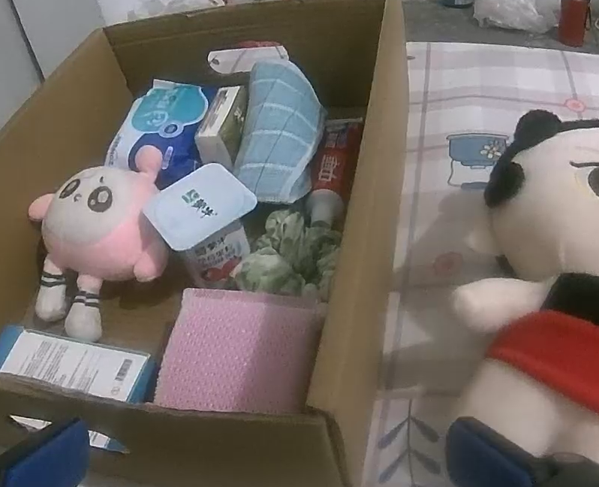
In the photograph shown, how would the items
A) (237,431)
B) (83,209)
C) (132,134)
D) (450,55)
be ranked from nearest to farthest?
(237,431)
(83,209)
(132,134)
(450,55)

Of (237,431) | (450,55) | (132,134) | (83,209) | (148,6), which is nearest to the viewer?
(237,431)

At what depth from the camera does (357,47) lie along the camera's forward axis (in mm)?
472

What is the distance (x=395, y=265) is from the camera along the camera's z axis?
0.38 metres

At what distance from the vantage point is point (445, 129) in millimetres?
486

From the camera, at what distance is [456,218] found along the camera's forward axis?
40.0 centimetres

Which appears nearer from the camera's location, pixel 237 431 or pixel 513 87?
pixel 237 431

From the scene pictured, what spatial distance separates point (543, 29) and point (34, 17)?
1.46m

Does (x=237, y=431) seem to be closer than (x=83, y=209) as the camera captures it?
Yes

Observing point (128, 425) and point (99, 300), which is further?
point (99, 300)

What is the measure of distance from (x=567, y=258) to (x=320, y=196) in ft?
0.61

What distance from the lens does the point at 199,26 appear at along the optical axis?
508 mm

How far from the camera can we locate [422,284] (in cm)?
36.0

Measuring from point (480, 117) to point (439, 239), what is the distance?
0.17 metres

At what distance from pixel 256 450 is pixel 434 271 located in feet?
0.64

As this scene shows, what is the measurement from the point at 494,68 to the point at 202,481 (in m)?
0.50

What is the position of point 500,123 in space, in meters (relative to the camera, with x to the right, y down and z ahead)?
(0.182, -0.112, 0.483)

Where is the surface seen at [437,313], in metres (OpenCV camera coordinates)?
(0.086, 0.042, 0.342)

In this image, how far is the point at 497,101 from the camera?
512 mm

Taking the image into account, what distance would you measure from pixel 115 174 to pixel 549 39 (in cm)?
145.7

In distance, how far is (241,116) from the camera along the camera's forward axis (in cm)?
46.8

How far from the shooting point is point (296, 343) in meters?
0.29

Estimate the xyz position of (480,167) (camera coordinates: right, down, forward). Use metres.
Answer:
(0.147, -0.063, 0.439)
